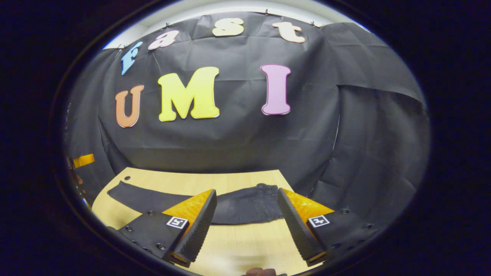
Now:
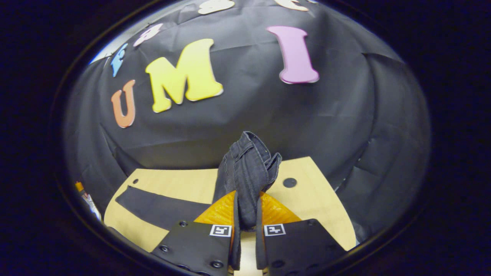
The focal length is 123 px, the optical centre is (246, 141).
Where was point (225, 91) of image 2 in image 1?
[221, 115]
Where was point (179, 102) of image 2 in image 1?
[184, 117]
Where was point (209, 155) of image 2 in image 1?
[200, 163]
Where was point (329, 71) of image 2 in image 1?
[301, 103]
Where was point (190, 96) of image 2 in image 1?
[193, 114]
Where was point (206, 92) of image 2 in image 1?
[206, 113]
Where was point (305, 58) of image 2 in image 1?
[282, 95]
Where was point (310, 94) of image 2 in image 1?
[282, 122]
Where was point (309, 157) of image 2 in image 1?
[278, 170]
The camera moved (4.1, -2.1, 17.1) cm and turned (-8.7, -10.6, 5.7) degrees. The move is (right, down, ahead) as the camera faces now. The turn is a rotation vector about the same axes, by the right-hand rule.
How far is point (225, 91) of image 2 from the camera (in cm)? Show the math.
In image 1: (221, 115)
Lens distortion: too large to triangulate
Estimated depth ~ 41.0 cm
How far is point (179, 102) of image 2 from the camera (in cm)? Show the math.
In image 1: (184, 117)
Lens distortion: too large to triangulate
Estimated depth ~ 43.9 cm
